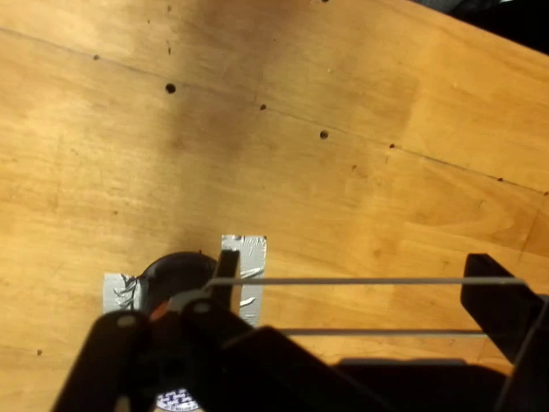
Quick one: depth of the spot at x=276, y=23?
(A) 79.2 cm
(B) 40.0 cm
(B)
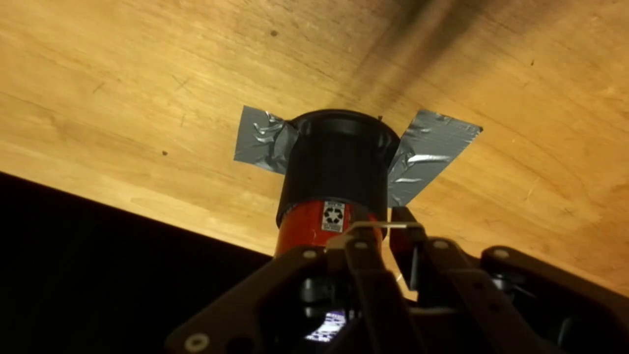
Quick one: depth of the spot at x=580, y=148?
(A) 44.1 cm
(B) 25.5 cm
(B)
